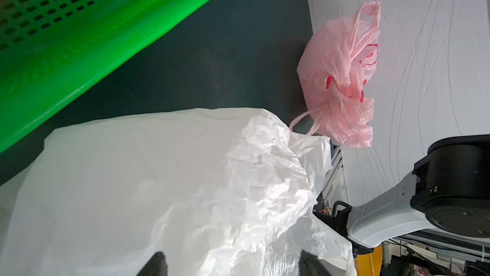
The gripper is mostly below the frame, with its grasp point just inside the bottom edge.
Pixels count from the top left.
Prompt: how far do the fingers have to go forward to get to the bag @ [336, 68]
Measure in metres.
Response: Around 0.362 m.

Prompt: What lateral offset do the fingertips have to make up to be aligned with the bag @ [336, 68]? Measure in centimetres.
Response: Right: 19.1 cm.

